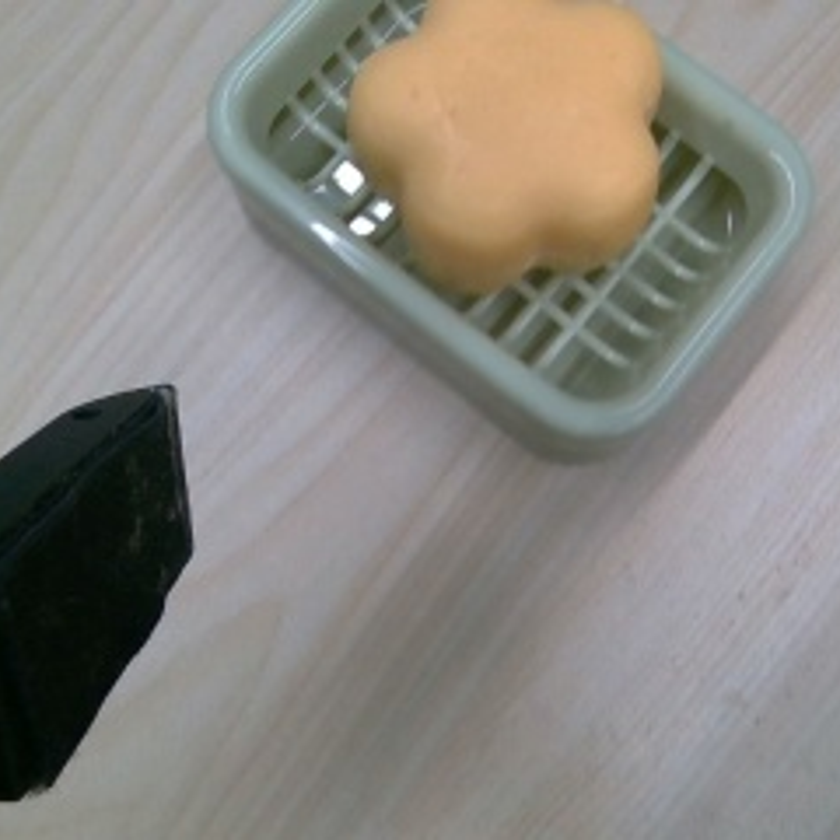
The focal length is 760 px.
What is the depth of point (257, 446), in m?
0.18
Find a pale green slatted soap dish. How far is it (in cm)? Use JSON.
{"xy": [575, 351], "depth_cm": 17.8}
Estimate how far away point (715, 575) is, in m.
0.18
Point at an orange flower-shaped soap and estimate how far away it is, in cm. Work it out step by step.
Location: (502, 103)
Opposite edges: (355, 147), (656, 147)
Size in pixels = 656 - 355 = 301 px
Actual size: about 5.9 cm
Depth = focal length * actual size / size in pixels = 760 * 5.9 / 301 = 14.9 cm
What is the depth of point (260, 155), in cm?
16.5
